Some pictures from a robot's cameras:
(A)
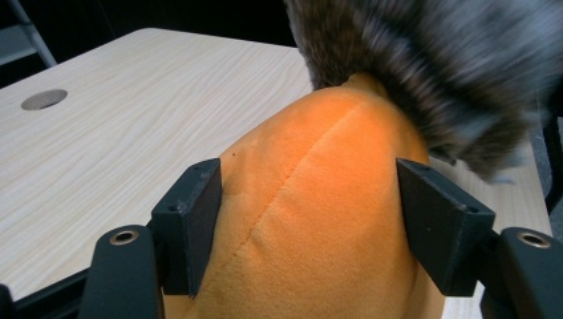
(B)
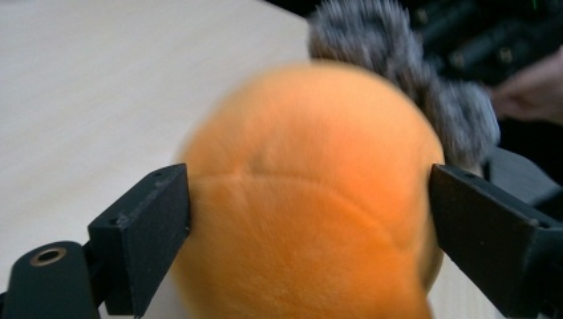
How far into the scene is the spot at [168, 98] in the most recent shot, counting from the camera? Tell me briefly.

0.25 m from the camera.

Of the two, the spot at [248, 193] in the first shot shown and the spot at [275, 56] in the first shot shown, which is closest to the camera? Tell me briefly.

Pretty sure it's the spot at [248, 193] in the first shot shown.

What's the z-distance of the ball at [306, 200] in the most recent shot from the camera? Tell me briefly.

It's roughly 0.08 m from the lens.

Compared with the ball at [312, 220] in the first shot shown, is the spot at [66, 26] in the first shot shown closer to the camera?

No.

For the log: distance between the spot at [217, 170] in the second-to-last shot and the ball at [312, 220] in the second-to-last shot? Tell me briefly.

Close to 0.03 m.

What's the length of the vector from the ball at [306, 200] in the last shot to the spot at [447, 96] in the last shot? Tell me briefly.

It's about 0.10 m.

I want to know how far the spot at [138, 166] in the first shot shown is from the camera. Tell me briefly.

0.26 m, roughly.

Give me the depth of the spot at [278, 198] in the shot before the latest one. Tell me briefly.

Maybe 0.08 m.

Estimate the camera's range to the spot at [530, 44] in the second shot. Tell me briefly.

It's about 0.15 m away.

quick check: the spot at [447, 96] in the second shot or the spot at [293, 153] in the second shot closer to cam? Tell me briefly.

The spot at [293, 153] in the second shot is closest.

